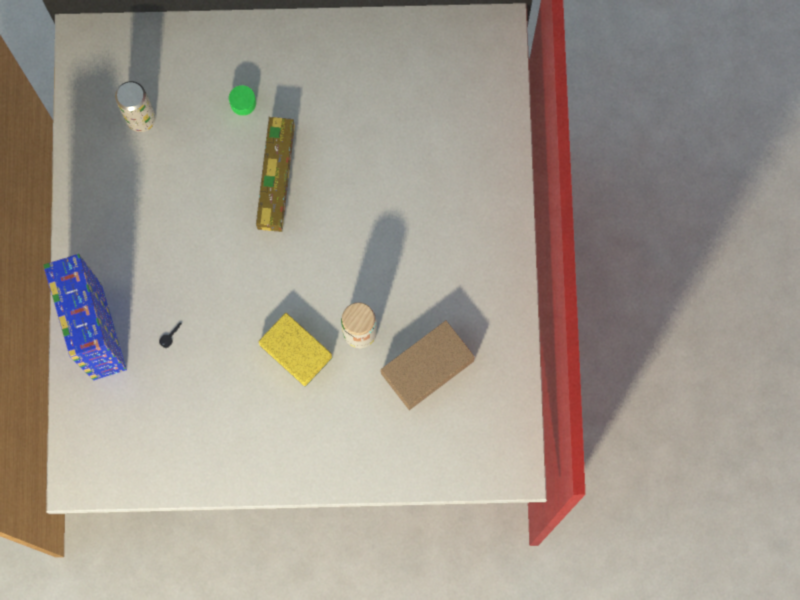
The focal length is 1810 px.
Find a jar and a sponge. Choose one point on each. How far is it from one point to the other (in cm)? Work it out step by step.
Jar: pixel (359, 325), depth ~ 304.6 cm
Sponge: pixel (295, 349), depth ~ 312.7 cm
Gap in the image plane ~ 12.0 cm
Depth gap = 312.7 - 304.6 = 8.1 cm
Straight-line distance = sqrt(gap in the image plane**2 + depth gap**2) = sqrt(12.0**2 + 8.1**2) = 14.5 cm
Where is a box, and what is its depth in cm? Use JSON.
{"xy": [84, 317], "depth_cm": 293.8}
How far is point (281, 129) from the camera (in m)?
3.203
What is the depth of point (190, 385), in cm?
314.9
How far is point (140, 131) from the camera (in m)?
3.237
